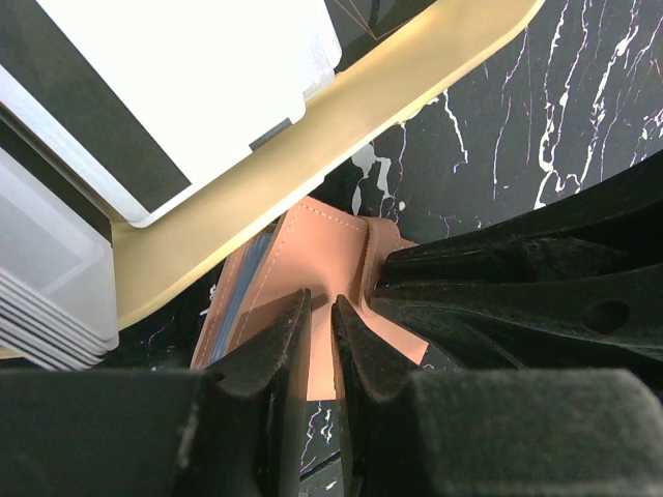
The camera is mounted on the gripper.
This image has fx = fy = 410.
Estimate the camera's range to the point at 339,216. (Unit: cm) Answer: The camera is separated from the point at 339,216 by 14.3 centimetres.
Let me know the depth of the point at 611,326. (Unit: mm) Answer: Along the camera's viewing axis, the point at 611,326 is 87 millimetres out.
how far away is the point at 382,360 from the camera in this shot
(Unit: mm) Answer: Looking through the camera, the point at 382,360 is about 85 millimetres away.
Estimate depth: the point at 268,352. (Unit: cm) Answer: The camera sees the point at 268,352 at a depth of 9.0 centimetres.
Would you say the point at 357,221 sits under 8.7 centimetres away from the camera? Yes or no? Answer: No
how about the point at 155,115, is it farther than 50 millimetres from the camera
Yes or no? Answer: Yes
